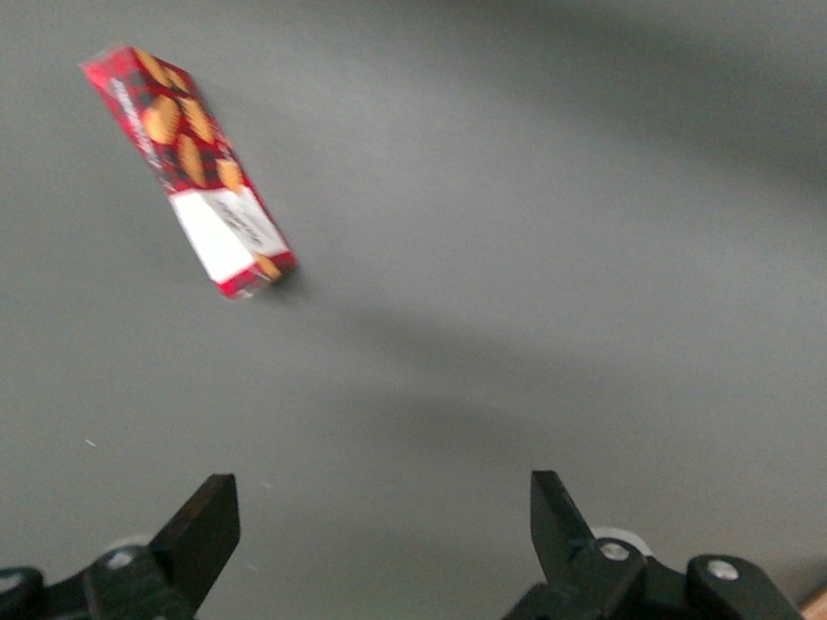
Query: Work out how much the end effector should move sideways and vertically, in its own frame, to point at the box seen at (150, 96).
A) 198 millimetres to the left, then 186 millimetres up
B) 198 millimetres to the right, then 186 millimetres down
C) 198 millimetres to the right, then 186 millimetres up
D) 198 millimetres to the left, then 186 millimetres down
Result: A
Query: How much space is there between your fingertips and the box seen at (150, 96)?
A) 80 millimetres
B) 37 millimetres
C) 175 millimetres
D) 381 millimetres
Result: D
